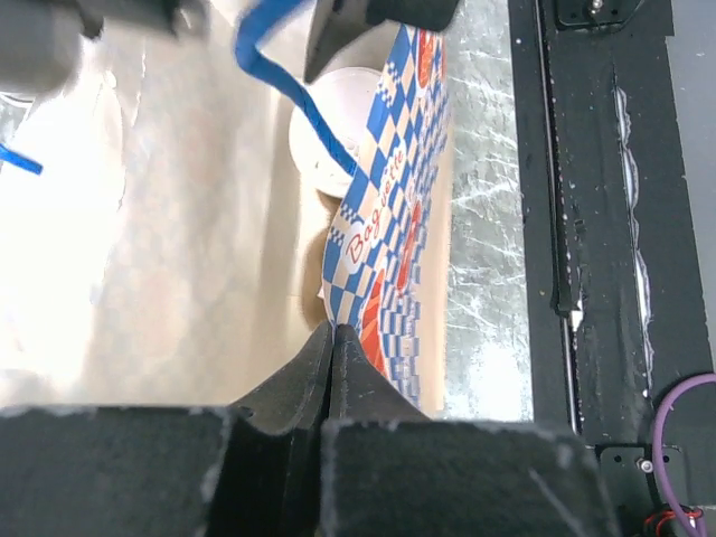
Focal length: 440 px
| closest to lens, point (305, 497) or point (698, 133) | point (305, 497) |
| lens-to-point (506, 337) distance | 16.4 inches |
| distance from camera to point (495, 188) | 17.1 inches |
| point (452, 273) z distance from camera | 16.9 inches |
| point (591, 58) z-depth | 17.4 inches |
